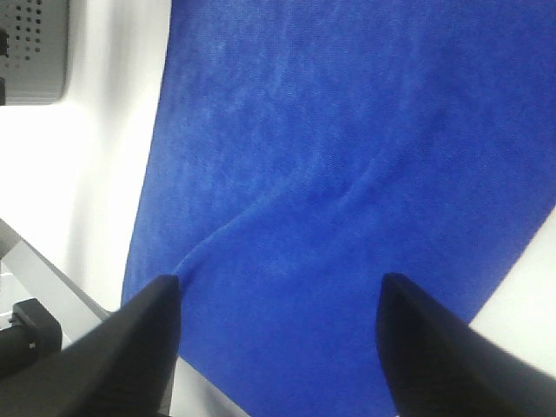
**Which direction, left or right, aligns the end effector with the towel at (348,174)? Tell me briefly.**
I'm going with right.

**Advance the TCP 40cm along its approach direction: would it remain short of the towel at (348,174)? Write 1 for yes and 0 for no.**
0

